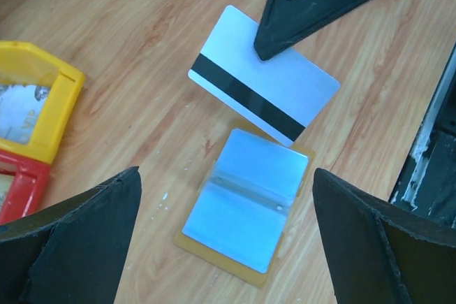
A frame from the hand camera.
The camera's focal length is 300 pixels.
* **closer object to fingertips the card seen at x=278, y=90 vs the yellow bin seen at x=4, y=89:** the card
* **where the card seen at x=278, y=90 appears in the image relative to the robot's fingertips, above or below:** above
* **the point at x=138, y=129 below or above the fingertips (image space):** above
